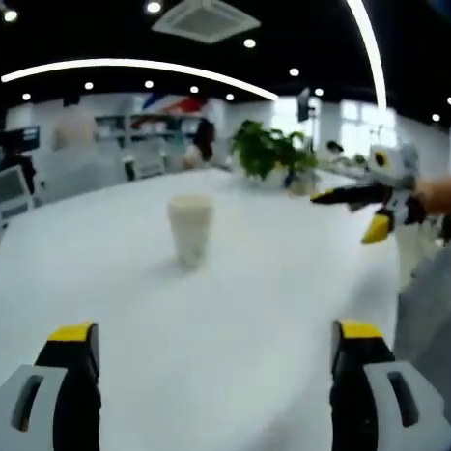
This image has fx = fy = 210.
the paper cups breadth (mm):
57
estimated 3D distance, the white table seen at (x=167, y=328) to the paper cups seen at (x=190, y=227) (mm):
149
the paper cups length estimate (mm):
125
